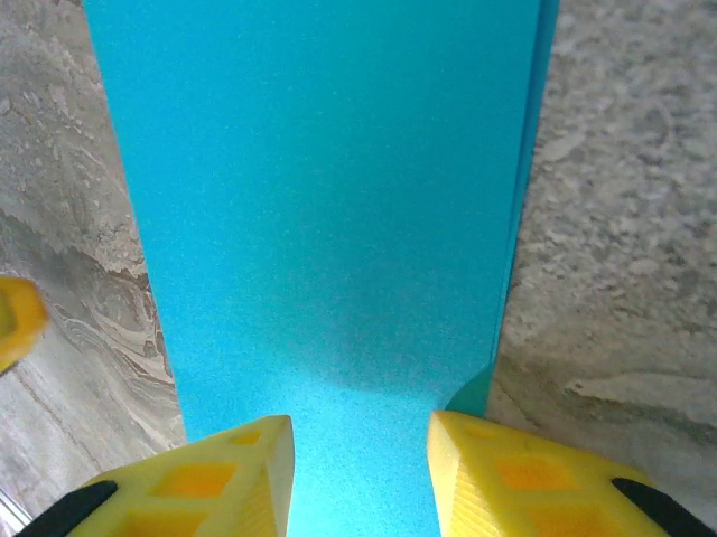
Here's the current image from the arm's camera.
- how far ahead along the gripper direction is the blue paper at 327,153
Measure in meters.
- approx. 0.016 m
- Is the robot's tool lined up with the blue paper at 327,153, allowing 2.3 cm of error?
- no
